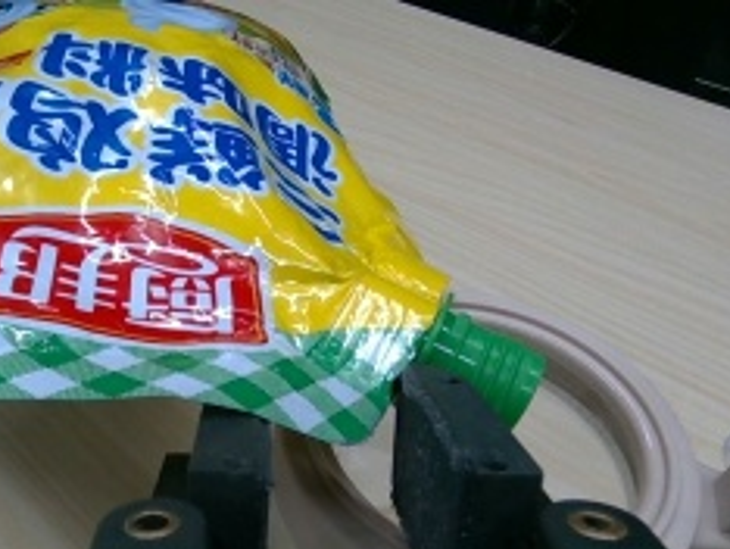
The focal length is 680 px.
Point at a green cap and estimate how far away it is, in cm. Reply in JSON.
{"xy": [500, 366], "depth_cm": 9.9}
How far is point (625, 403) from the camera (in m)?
0.14
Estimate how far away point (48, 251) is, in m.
0.09
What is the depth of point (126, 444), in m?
0.24
